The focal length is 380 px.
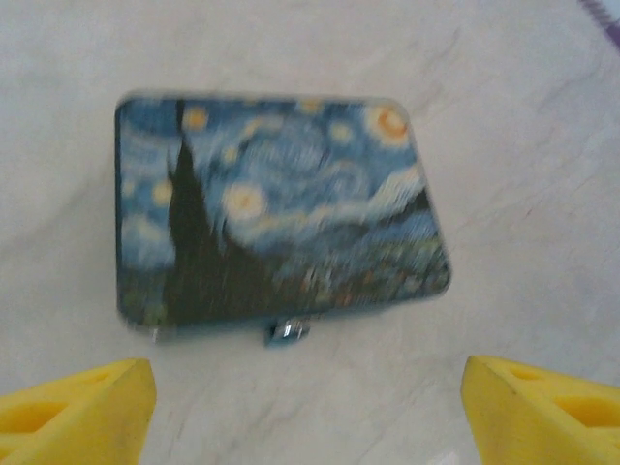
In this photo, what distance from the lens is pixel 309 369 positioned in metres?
0.249

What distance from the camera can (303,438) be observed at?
0.234 m

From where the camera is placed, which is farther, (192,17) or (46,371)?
(192,17)

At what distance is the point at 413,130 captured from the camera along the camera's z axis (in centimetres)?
34.9

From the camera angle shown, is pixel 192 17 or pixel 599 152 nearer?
pixel 192 17

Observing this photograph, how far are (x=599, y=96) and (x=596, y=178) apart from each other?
0.128 metres

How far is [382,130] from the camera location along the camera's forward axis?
239 millimetres

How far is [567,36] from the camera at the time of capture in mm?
477

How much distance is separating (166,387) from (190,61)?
24.9cm

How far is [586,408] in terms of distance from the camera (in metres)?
0.071

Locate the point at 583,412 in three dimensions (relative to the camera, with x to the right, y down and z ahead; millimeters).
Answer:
(53, 34, 71)

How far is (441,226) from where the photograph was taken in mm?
319

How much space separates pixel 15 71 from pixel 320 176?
0.776ft

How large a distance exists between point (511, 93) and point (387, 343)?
315 mm

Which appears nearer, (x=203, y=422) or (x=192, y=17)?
(x=203, y=422)

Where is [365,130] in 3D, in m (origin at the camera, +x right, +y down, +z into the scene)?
(0.038, -0.064, 0.235)

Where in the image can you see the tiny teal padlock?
(287,332)

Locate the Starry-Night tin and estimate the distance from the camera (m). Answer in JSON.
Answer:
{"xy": [281, 213], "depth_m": 0.200}

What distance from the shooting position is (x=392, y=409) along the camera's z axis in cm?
25.4
